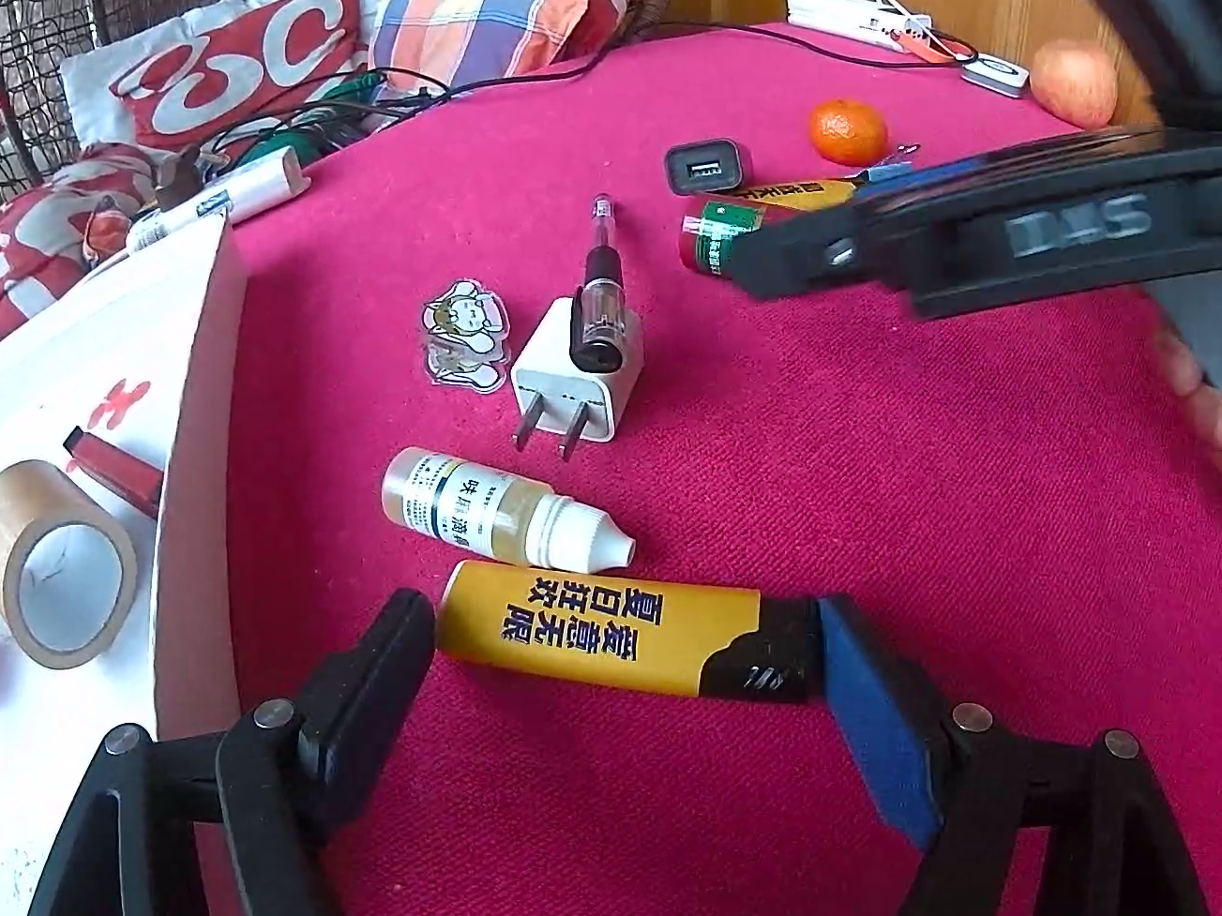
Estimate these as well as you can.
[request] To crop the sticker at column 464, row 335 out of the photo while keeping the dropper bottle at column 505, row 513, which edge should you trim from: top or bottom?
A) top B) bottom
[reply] A)
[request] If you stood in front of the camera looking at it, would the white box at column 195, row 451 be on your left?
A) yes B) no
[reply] B)
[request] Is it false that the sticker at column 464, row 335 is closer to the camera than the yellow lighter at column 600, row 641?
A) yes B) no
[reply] A)
